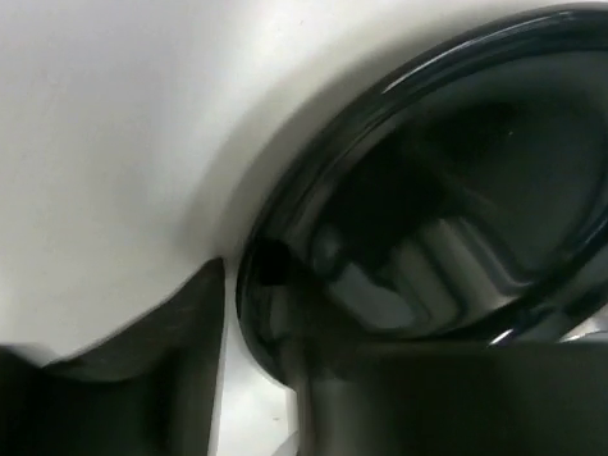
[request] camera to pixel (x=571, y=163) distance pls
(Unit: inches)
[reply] 5.7
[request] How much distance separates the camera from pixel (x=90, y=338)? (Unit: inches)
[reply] 6.0
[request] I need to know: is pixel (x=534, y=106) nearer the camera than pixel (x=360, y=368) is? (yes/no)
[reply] No.
